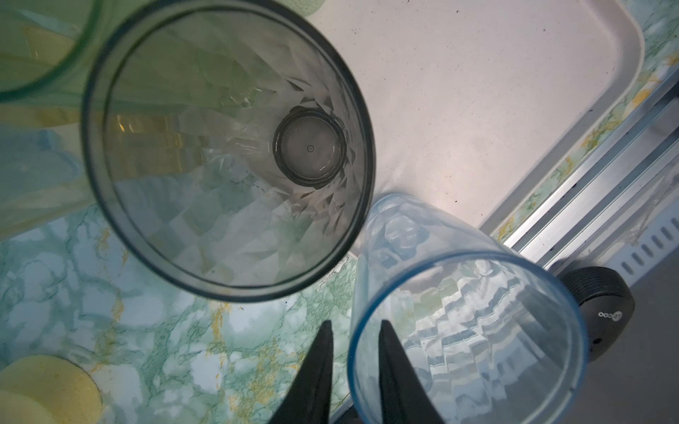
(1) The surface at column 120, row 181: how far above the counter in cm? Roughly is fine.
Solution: 14 cm.
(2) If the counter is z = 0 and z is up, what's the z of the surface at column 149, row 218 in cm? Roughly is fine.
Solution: 14 cm.
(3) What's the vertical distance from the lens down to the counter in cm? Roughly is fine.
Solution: 21 cm.
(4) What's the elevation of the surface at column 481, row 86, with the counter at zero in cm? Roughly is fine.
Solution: 0 cm.
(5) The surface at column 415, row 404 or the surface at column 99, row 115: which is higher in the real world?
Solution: The surface at column 415, row 404.
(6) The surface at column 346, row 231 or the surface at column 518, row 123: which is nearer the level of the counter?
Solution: The surface at column 518, row 123.
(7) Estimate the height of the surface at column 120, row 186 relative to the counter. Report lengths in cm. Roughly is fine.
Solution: 14 cm.
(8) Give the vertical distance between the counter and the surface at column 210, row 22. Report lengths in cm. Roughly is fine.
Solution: 14 cm.
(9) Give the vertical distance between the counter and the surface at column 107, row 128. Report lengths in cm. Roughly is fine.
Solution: 14 cm.
